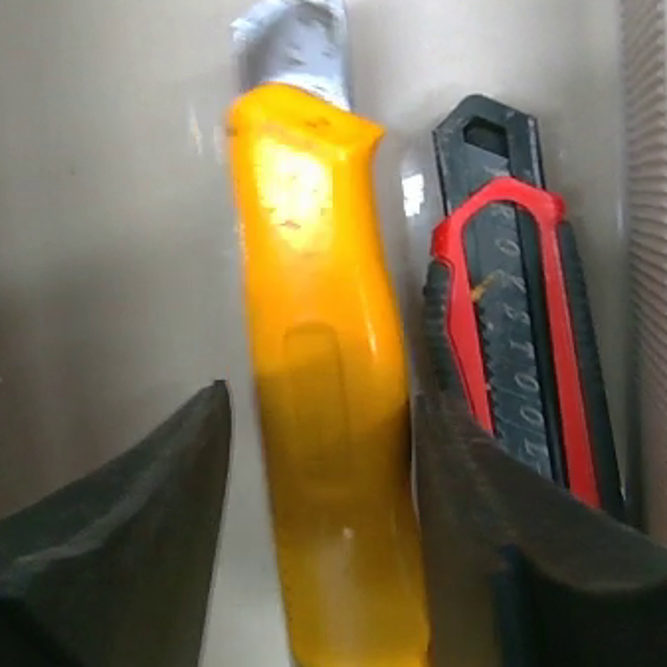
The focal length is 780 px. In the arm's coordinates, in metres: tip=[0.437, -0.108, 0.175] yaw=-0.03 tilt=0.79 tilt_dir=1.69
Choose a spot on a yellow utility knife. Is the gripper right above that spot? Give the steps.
Yellow utility knife: at (327, 341)
Spot straight below the gripper: (331, 406)
Offset right in the image ≈ 0.000 m
Offset up in the image ≈ 0.013 m
Image right, in the arm's axes = (cos(yaw), sin(yaw)) = (cos(-0.03), sin(-0.03)) = (1.000, -0.030)
Image up, in the arm's axes = (-sin(yaw), cos(yaw)) = (0.030, 1.000)
Move = offset right × image right + offset up × image up = 0.000 × (1.000, -0.030) + 0.013 × (0.030, 1.000) = (0.000, 0.013) m
Goal = tip + move = (0.437, -0.108) + (0.000, 0.013) = (0.437, -0.095) m
Distance to move = √(0.000² + 0.013²) = 0.013 m
Lined up (within 0.02 m)? 0.013 < 0.02, so yes
